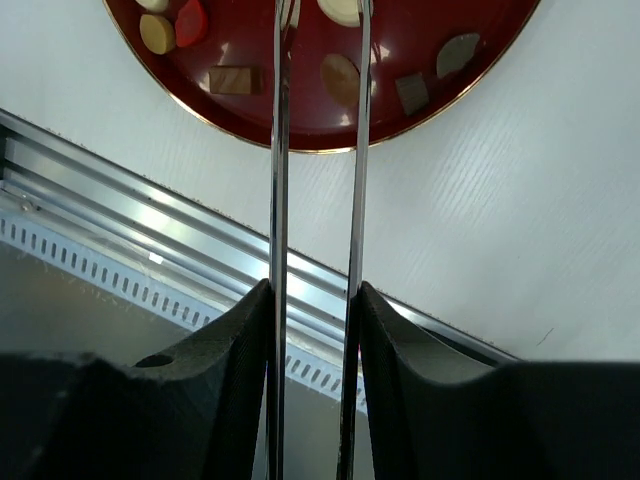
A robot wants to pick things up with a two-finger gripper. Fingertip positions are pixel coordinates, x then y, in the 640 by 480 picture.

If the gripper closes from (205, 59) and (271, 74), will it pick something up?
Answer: Yes

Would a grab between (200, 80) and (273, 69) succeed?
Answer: Yes

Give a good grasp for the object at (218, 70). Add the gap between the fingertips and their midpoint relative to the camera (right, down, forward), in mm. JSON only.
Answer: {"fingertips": [[203, 75], [271, 78]], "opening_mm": 52, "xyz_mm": [-62, -120, 288]}

